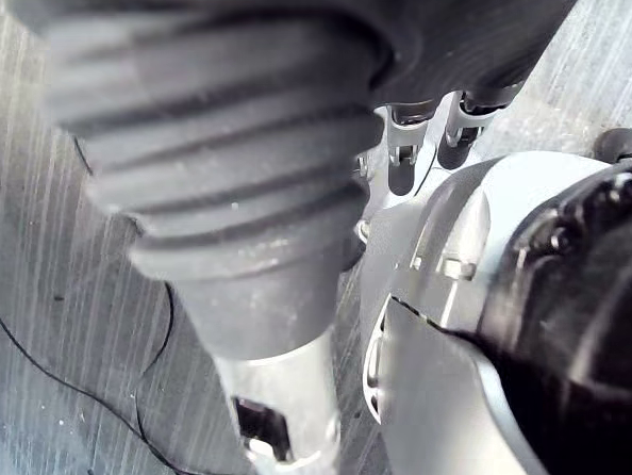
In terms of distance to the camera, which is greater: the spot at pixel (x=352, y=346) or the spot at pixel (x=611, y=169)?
the spot at pixel (x=352, y=346)

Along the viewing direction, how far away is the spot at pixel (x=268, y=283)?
5.2 centimetres

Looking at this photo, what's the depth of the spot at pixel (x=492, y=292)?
8.2 centimetres

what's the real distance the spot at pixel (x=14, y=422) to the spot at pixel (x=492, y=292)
122.4 centimetres

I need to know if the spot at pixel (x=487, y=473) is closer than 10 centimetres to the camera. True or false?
true

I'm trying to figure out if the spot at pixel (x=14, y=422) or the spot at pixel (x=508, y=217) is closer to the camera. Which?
the spot at pixel (x=508, y=217)

